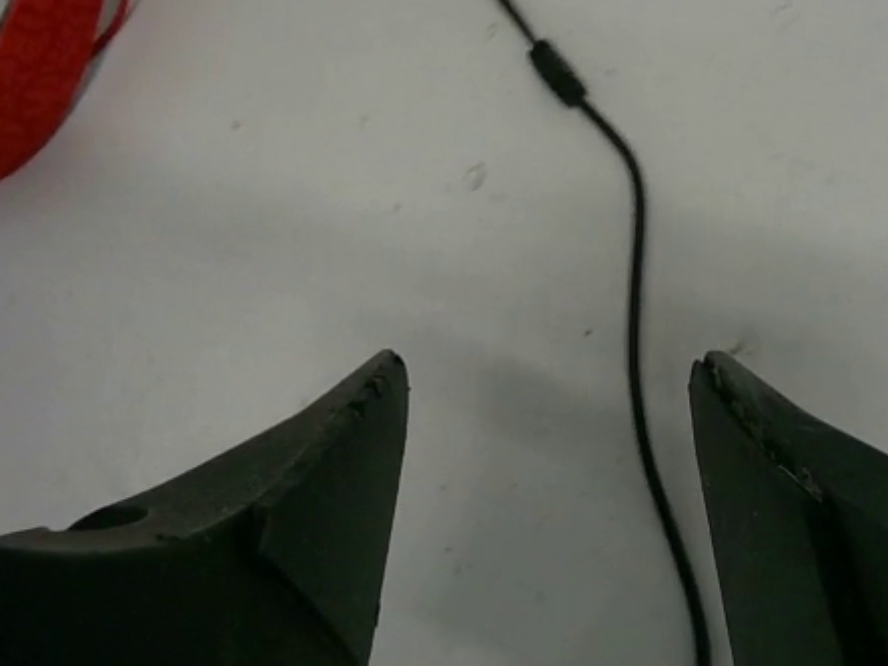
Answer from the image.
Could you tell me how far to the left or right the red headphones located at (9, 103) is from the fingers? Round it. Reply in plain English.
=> For the red headphones located at (9, 103): 0.19 meters to the left.
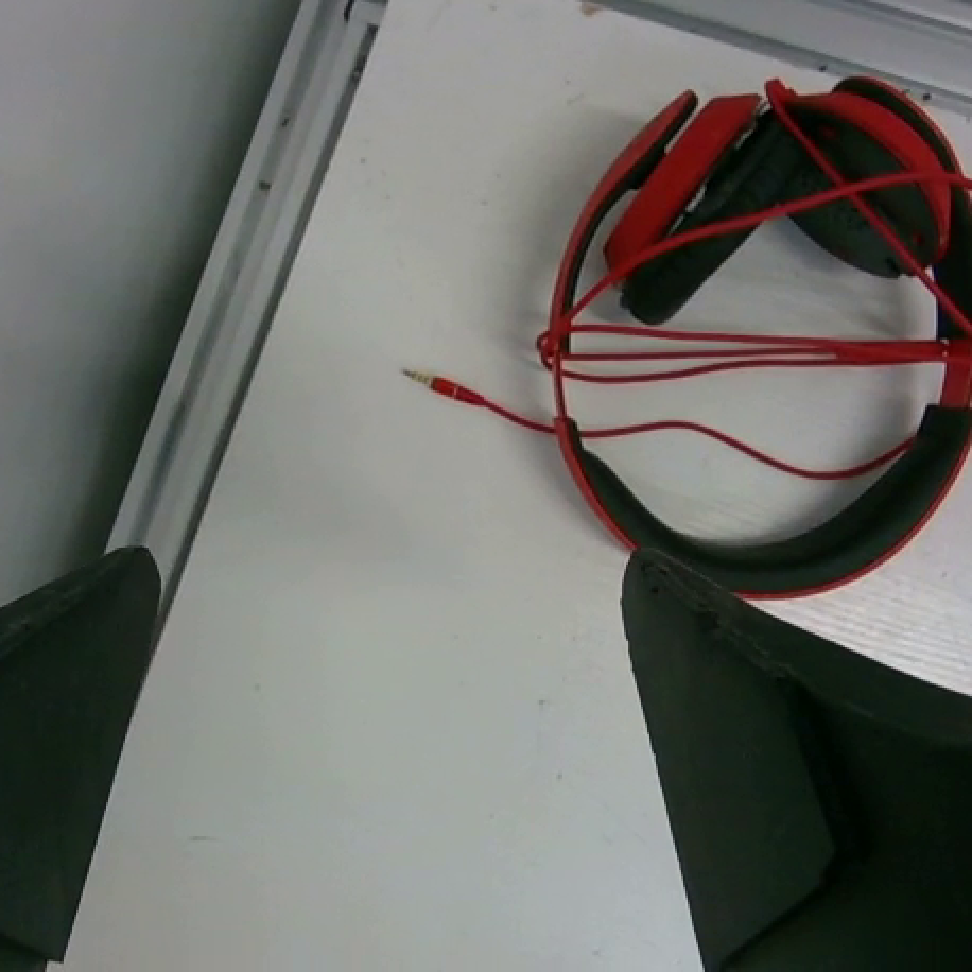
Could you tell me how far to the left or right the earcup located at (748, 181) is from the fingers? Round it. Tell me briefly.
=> For the earcup located at (748, 181): 0.12 meters to the right.
